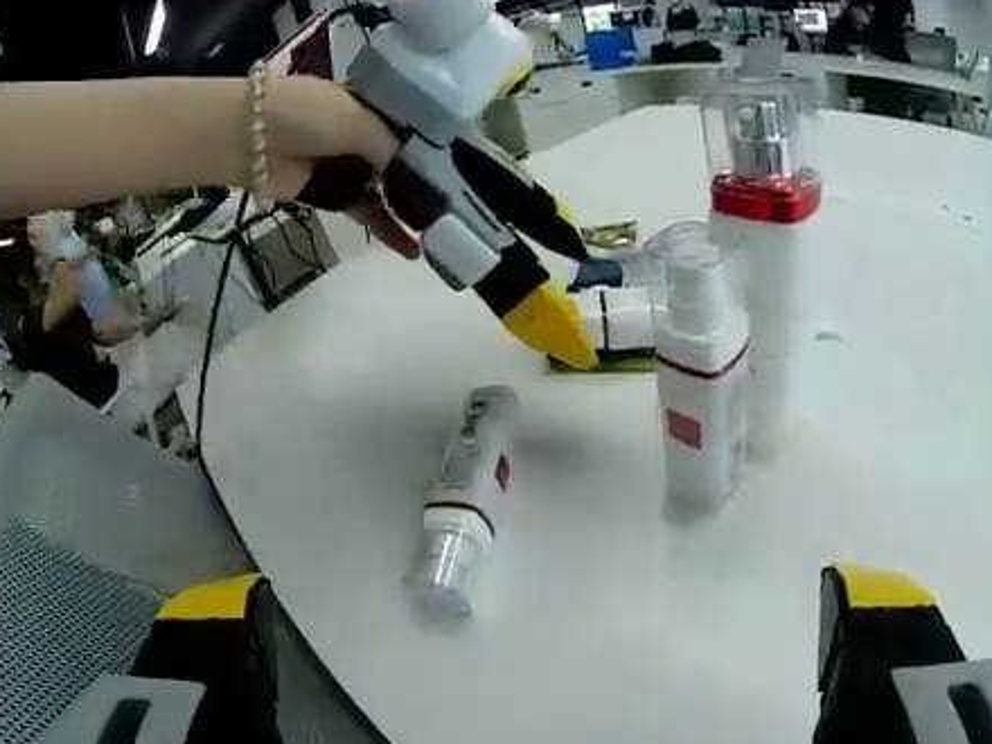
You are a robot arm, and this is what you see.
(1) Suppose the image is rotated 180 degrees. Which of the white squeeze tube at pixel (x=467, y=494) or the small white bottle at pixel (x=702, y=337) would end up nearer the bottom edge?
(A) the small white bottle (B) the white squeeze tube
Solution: (A)
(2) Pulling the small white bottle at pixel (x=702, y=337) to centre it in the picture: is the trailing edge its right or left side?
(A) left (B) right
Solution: (B)
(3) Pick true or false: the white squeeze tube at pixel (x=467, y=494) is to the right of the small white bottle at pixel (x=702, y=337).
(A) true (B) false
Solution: (B)
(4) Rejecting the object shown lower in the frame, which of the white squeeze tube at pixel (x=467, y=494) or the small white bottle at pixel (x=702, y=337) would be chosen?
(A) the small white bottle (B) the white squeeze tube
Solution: (A)
